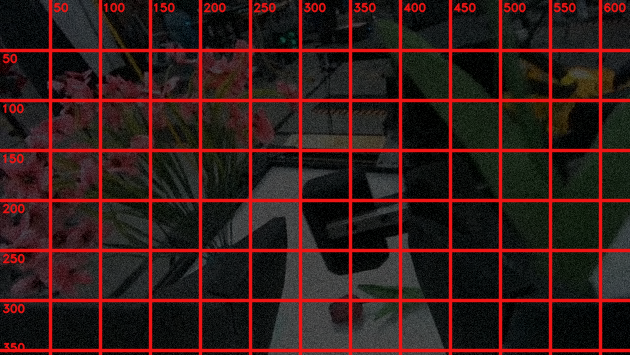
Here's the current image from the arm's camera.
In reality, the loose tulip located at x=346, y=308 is 5 cm wide.
